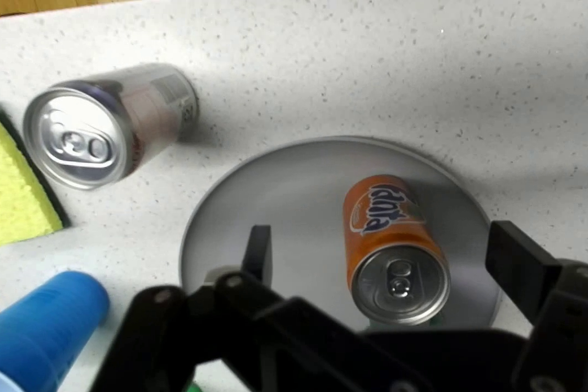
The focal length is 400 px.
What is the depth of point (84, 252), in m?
0.364
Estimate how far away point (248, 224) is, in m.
0.336
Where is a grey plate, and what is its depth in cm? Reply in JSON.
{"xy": [284, 189], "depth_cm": 32.0}
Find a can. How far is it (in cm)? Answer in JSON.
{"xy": [397, 263], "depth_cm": 22.0}
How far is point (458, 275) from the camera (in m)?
0.336
